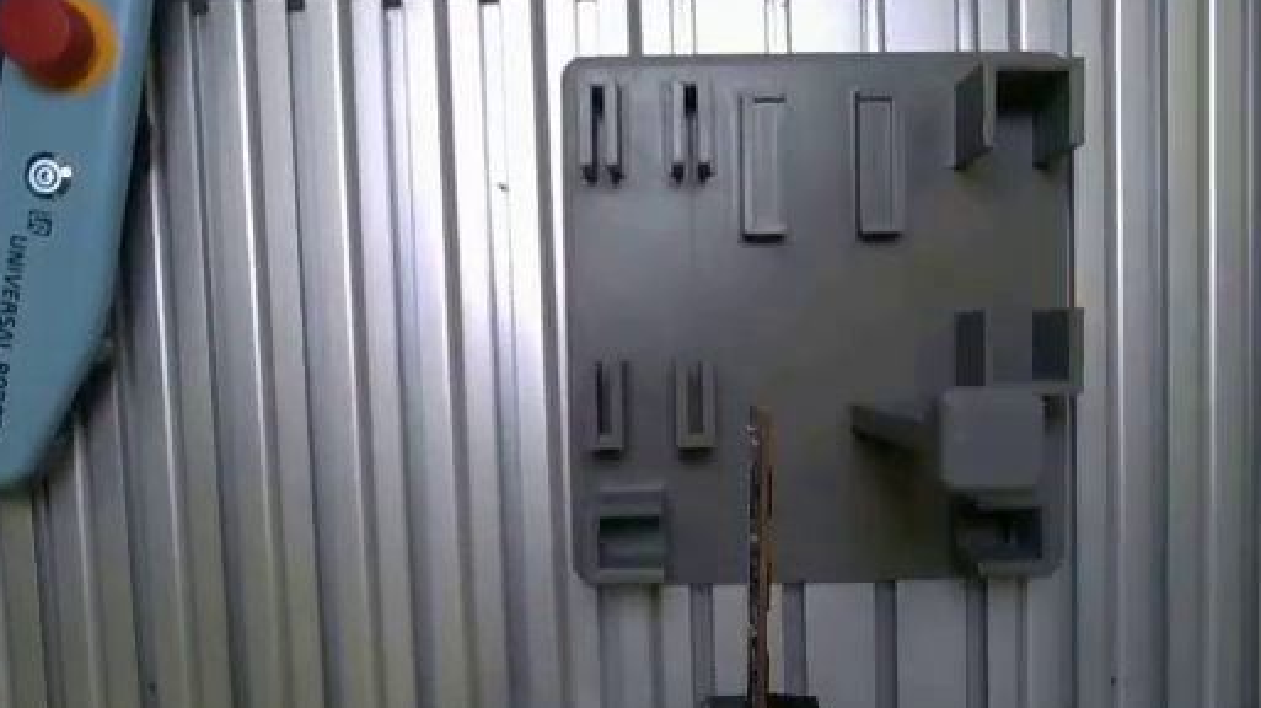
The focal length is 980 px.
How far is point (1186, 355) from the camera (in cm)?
40.7
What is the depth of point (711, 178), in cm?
39.5
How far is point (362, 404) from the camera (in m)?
0.41
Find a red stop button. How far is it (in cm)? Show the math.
Pixel: (43, 33)
Edges: (21, 66), (72, 4)
Apparent span = √((72 − 21)² + (66 − 4)²) = 80 px
Actual span ≈ 2.9 cm
Depth = focal length × actual span / apparent span = 980 × 2.9 / 80 = 35.5 cm
